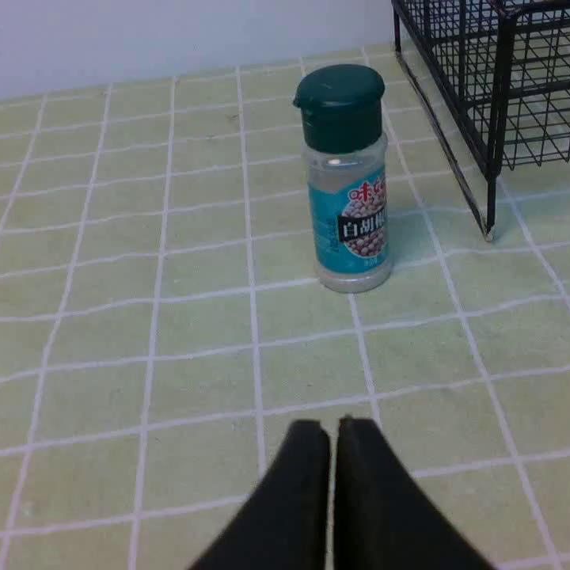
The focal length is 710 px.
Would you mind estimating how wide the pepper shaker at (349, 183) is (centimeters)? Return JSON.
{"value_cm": 3.4}
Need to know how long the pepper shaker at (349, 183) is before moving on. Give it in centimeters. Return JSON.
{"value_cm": 10.7}
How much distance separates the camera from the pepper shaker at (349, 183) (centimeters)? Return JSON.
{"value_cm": 30.5}
